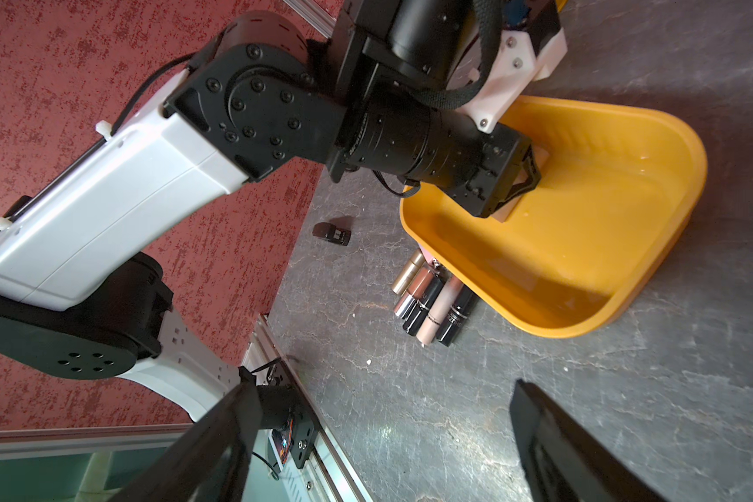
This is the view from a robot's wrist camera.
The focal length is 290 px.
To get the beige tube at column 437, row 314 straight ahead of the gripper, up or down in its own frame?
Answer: down
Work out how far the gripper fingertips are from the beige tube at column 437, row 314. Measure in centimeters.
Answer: 25.4cm
